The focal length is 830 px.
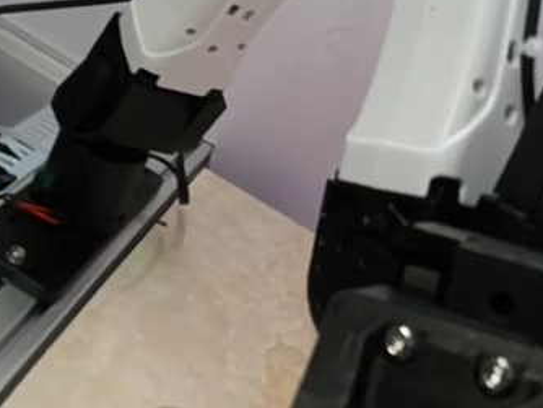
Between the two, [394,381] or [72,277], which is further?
[72,277]

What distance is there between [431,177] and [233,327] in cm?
31.5

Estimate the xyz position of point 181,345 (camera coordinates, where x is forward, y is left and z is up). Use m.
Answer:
(0.523, 0.058, -0.090)

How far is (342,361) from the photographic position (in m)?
0.154

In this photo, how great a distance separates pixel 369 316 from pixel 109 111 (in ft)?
1.143

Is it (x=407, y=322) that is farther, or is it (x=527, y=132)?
(x=527, y=132)

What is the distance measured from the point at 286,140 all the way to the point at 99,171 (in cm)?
26.6

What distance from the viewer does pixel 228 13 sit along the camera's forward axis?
0.441m

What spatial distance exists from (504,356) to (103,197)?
1.393 ft

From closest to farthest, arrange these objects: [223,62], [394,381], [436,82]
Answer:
[394,381] < [436,82] < [223,62]

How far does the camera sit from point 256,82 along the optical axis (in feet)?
2.465

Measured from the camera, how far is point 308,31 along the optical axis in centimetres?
72.1

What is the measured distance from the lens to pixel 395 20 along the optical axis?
30.8 centimetres

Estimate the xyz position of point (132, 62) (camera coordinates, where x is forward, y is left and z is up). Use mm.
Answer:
(471, 79, 81)

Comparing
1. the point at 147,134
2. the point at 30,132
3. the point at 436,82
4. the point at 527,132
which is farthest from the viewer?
the point at 30,132

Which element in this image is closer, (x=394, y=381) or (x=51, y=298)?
(x=394, y=381)

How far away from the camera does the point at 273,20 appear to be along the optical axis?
0.725 m

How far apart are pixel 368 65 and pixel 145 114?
283 millimetres

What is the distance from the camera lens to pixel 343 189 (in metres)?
0.307

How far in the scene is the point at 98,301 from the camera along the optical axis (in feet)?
1.701

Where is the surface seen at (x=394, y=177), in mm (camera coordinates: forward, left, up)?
(288, -43, 9)

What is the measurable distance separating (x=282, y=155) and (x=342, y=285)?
48.1 cm

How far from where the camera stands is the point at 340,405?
14.0 centimetres
